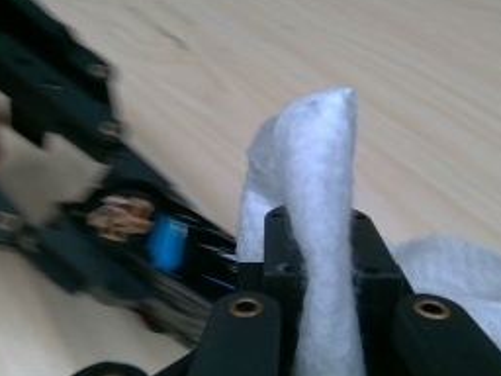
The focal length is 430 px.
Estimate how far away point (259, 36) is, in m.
0.332
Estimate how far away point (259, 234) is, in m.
0.104
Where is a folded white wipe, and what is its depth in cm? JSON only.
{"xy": [318, 169], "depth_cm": 9.2}
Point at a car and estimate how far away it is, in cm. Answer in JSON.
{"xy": [173, 247], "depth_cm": 12.3}
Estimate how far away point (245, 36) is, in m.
0.332
